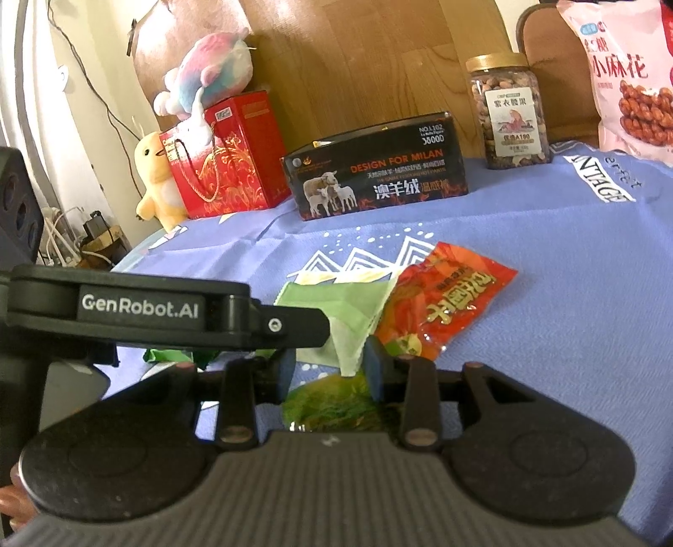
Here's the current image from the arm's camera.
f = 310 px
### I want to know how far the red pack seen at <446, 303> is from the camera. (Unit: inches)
6.5

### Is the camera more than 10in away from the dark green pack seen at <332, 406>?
nope

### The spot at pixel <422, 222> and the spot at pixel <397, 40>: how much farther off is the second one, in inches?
4.6

